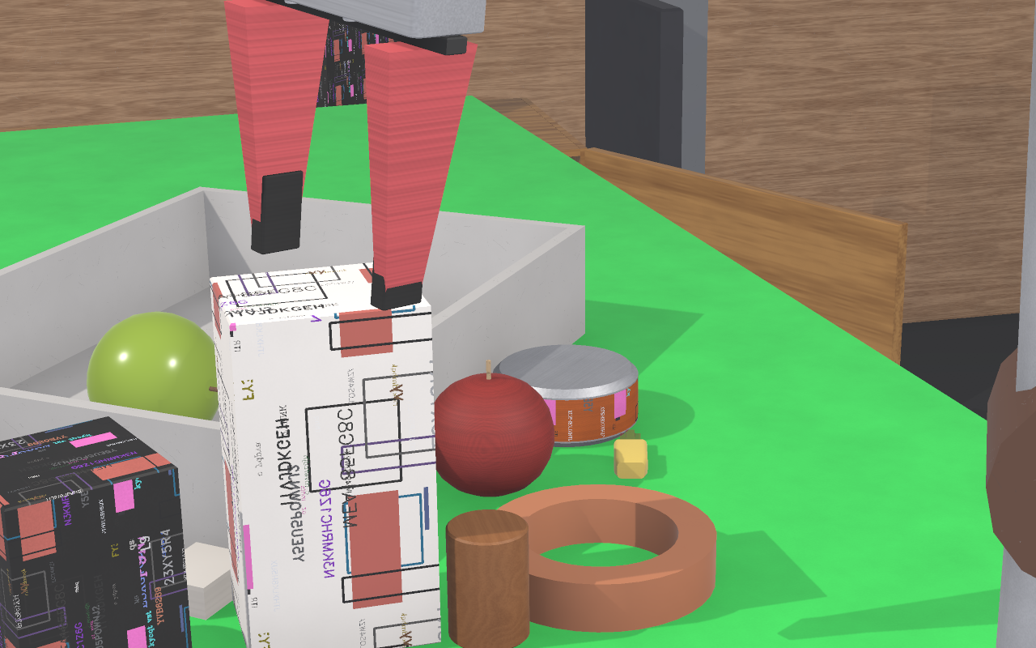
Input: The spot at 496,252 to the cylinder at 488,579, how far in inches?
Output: about 17.9 inches
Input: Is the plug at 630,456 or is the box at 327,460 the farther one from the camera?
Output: the plug
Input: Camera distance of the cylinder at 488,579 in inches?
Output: about 31.1 inches
